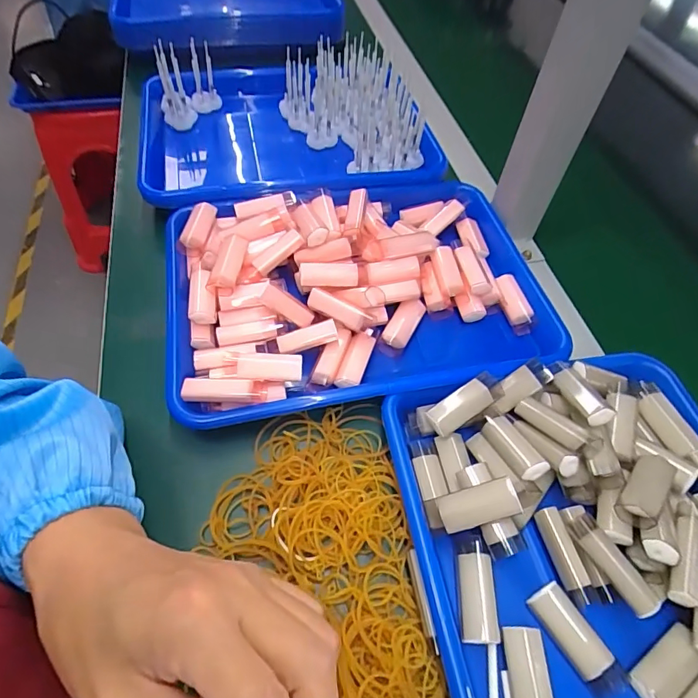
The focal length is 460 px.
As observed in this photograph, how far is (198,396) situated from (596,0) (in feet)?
1.315

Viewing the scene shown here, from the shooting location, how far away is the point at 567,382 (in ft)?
1.188

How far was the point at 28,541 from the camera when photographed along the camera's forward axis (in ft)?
0.690

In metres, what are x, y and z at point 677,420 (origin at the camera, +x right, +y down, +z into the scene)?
(0.247, 0.054, 0.347)

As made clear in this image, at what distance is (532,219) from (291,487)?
362mm

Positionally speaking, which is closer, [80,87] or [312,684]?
[312,684]

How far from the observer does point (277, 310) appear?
0.396 metres

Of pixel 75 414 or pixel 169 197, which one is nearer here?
pixel 75 414

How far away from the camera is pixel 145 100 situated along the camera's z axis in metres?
0.552

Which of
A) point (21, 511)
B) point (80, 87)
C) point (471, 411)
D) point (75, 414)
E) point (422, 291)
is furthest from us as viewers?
point (80, 87)

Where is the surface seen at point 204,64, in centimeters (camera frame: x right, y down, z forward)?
(-17.7, -34.9, 56.6)

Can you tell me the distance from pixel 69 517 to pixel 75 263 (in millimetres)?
1362

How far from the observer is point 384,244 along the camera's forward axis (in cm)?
42.6

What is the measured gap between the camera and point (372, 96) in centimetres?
57.7

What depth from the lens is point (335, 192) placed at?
19.22 inches

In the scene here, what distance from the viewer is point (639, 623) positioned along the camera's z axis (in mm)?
292

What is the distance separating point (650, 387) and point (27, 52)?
53.97 inches

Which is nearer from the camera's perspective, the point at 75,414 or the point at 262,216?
the point at 75,414

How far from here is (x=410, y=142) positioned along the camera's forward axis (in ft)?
1.691

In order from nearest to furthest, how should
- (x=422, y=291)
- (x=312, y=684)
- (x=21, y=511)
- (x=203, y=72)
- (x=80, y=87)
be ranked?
(x=312, y=684) → (x=21, y=511) → (x=422, y=291) → (x=203, y=72) → (x=80, y=87)

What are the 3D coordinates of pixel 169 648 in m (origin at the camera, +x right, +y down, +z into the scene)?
(-0.062, 0.103, 0.159)

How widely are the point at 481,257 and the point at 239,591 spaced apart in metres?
0.385

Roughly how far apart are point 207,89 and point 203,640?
60.8cm
